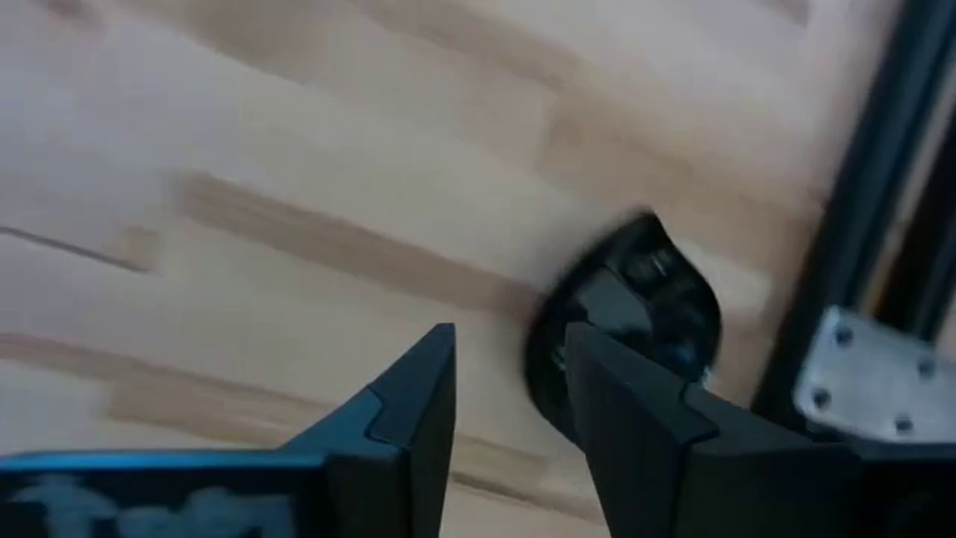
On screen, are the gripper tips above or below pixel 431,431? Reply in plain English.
In the frame, the gripper tips are above pixel 431,431.
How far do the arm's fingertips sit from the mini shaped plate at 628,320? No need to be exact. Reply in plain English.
The mini shaped plate at 628,320 is located 4 inches from the end effector's fingertips.
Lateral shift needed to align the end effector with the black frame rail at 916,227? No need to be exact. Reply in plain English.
With respect to the gripper tips, the lateral displacement of the black frame rail at 916,227 is 8 inches right.
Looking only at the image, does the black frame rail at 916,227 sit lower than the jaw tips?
No.
